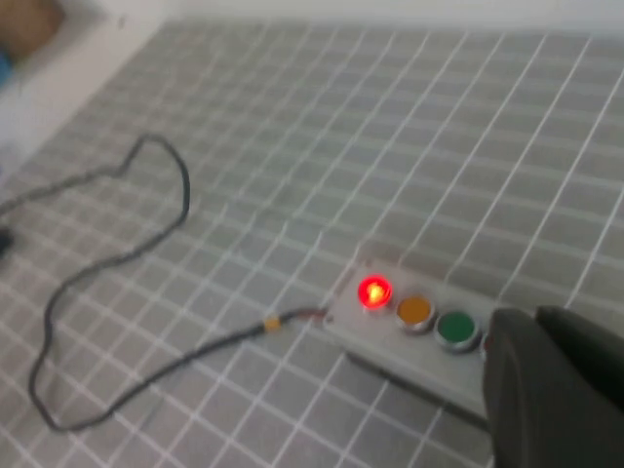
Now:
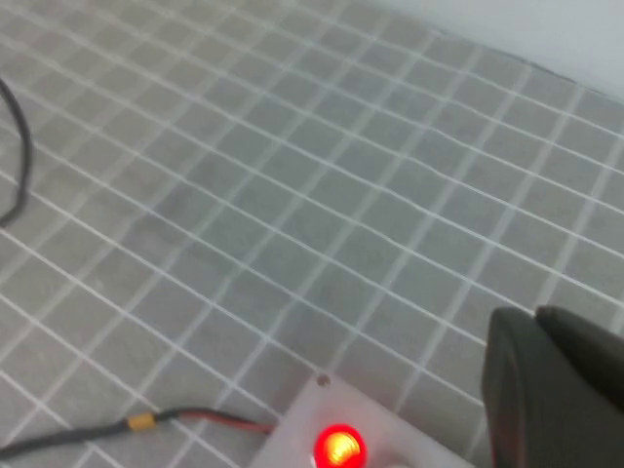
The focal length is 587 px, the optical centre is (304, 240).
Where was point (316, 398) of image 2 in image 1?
[364, 269]
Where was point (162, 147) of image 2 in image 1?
[273, 166]
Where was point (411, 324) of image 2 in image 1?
[450, 233]
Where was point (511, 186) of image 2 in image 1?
[526, 126]
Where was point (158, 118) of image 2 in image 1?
[269, 148]
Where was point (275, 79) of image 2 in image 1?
[346, 102]
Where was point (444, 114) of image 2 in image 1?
[472, 91]
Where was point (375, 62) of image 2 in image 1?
[419, 70]
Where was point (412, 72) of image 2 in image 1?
[448, 69]
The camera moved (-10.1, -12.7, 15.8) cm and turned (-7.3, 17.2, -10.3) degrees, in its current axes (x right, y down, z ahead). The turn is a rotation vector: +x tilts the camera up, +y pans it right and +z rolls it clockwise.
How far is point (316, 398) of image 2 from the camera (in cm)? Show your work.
Match in image 1: (364, 269)
Lens distortion: small
Without the rotation = (364, 269) rotated by (7.3, -17.2, 10.3) degrees = (187, 188)
Disparity in y = 188 - 398 = -210 px
Pixels from centre = 188 - 240 = -52 px
Depth = (focal length * move down - pixels from centre * move ahead) / disparity = (587 * (-12.7) - (-52) * 15.8) / (-210) = (-7454.9 - (-821.6)) / (-210) = -6633.3 / (-210) = 31.6 cm
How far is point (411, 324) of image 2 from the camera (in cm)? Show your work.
Match in image 1: (450, 233)
Lens distortion: small
Without the rotation = (450, 233) rotated by (7.3, -17.2, 10.3) degrees = (278, 169)
Disparity in y = 169 - 324 = -155 px
Pixels from centre = 169 - 240 = -71 px
Depth = (focal length * move down - pixels from centre * move ahead) / disparity = (587 * (-12.7) - (-71) * 15.8) / (-155) = (-7454.9 - (-1121.8)) / (-155) = -6333.1 / (-155) = 40.9 cm
